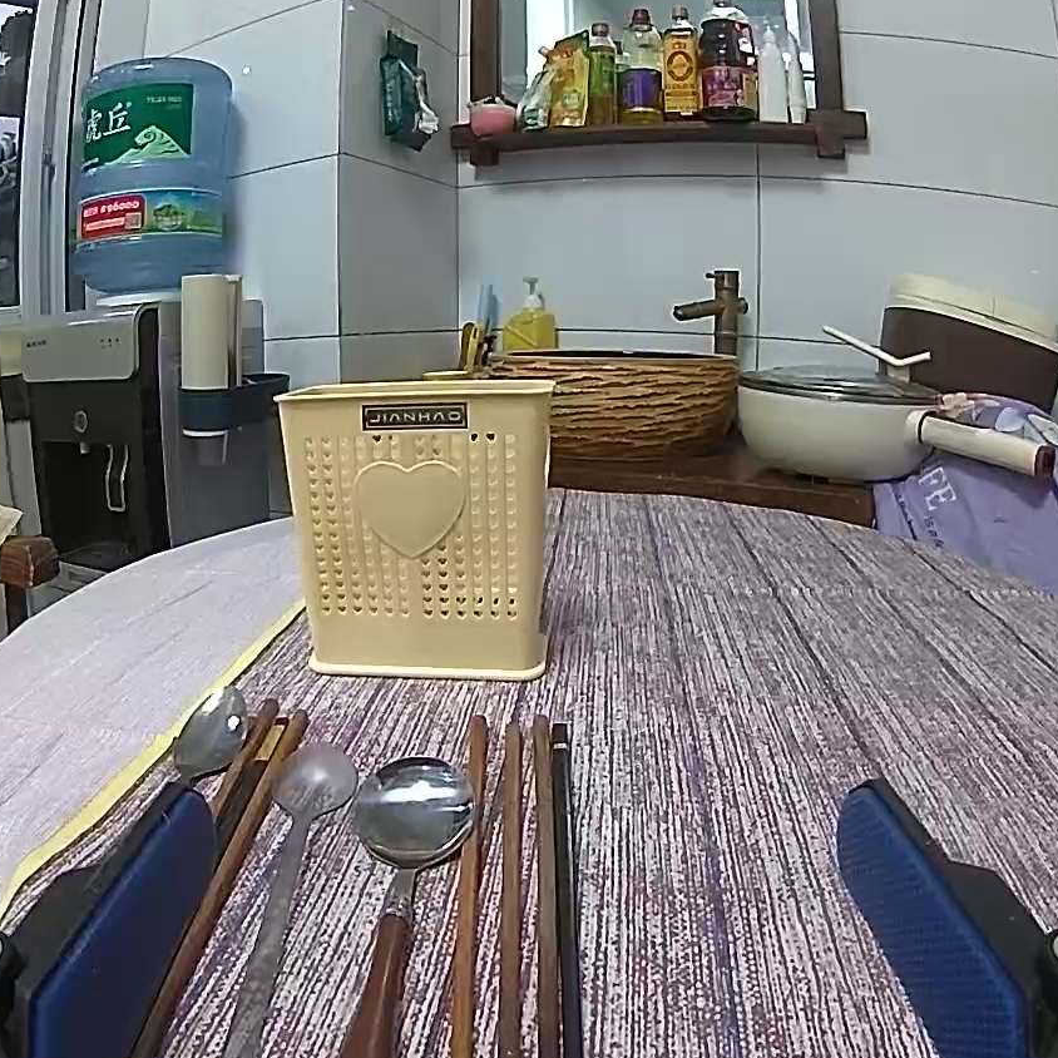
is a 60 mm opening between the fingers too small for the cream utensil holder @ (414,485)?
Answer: yes
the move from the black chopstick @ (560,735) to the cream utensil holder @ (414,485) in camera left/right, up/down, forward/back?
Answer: 72 mm to the left, 118 mm up and 36 mm forward
